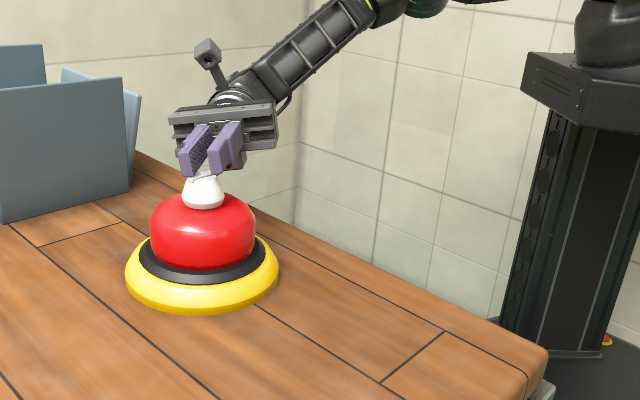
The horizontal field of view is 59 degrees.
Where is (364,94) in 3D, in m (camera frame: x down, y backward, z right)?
(-0.384, -2.069, 0.162)

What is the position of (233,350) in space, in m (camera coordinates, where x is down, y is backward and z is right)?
(0.123, -0.464, -0.071)

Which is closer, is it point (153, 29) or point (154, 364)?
point (154, 364)

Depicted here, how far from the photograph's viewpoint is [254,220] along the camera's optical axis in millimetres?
549

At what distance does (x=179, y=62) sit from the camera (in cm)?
179.7

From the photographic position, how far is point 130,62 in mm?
1672

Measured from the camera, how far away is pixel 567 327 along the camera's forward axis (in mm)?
1377

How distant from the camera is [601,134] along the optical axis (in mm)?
1180

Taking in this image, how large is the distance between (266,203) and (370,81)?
0.659m

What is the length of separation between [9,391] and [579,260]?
121.2 cm

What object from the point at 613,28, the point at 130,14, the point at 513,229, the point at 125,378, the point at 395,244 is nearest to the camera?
the point at 125,378

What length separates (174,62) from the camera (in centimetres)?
178.4

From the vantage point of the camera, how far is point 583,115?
35.79 inches

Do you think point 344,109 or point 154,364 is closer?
point 154,364

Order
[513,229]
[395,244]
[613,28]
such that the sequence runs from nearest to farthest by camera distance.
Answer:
[613,28]
[513,229]
[395,244]

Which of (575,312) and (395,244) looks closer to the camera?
(575,312)

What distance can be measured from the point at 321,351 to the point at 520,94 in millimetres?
1418

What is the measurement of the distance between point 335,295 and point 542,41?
1.332 m

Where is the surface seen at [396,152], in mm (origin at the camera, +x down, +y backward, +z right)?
(-170, -2038, 275)

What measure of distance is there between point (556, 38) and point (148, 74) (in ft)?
3.904

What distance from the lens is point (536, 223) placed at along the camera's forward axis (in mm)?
1301

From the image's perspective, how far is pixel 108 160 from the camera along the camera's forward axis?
0.699 m

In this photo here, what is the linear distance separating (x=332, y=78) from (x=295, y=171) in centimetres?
44.4
